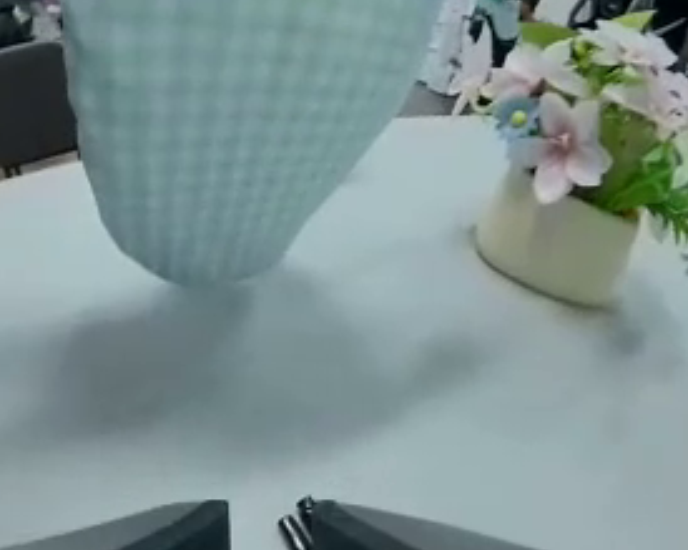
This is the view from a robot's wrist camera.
Estimate the real-world distance between the surface at [332, 335] and the pouch at [234, 56]. Give it in cm. Roughly is fine. Answer in JSON.
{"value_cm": 16}
Give the depth of the surface at [229, 204] relative to the camera. Give it in cm. Roughly is fine. Answer in JSON.
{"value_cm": 15}
Ranking the surface at [561, 149] and the pouch at [234, 56] by distance from the camera, which comes out farther? Answer in JSON.
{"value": "surface at [561, 149]"}
Give me the depth of the surface at [244, 202]. Give it in cm. Roughly is fine. Answer in JSON.
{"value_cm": 15}
I want to know how far the surface at [365, 357] is from the camera. Give it in cm. Roughly is fine. Answer in JSON.
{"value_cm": 22}
Say the depth of the surface at [332, 335]. Give it in cm. Roughly is fine. Answer in JSON.
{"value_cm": 23}
